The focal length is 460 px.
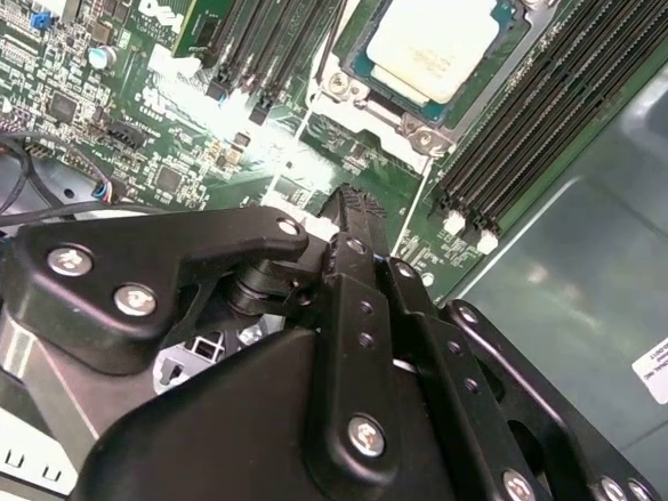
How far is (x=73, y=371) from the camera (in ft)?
0.210

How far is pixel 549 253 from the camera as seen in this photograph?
8.08 inches

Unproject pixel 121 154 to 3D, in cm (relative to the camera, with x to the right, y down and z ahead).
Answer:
(-10.6, -4.8, 22.2)

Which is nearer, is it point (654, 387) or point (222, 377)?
point (222, 377)

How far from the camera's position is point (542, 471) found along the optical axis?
9.4cm

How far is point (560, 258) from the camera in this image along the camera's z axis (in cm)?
19.8

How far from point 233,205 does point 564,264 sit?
158mm

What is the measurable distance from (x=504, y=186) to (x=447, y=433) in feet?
0.552

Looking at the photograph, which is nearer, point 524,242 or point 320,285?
point 320,285

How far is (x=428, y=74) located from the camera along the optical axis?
0.190 metres

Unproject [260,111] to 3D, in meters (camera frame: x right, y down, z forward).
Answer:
(-0.034, -0.065, 0.208)

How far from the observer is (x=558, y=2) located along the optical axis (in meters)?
0.181

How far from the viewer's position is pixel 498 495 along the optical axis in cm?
6.4

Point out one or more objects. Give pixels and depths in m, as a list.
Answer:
- cpu [442, 27]: 0.181 m

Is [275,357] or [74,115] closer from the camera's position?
[275,357]

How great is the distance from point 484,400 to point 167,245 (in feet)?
0.214

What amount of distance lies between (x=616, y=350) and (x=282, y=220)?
0.121 metres

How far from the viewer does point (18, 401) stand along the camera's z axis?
74mm
